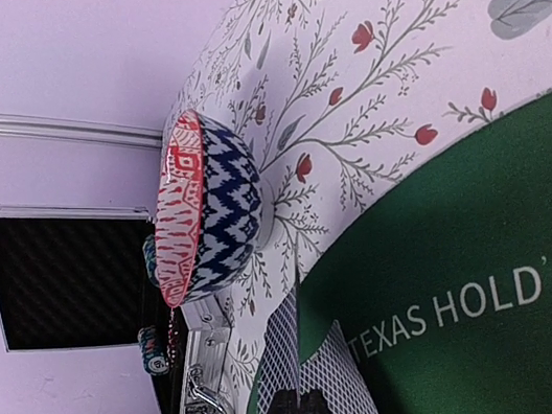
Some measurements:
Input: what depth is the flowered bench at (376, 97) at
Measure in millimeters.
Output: 140
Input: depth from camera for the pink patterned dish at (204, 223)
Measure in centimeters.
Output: 15.6
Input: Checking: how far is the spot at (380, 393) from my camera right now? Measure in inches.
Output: 4.7
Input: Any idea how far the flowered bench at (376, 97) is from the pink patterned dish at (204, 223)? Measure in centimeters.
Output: 9.2
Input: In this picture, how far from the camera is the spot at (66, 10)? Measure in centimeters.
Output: 31.5
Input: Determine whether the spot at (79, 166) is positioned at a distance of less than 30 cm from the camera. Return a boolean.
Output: False
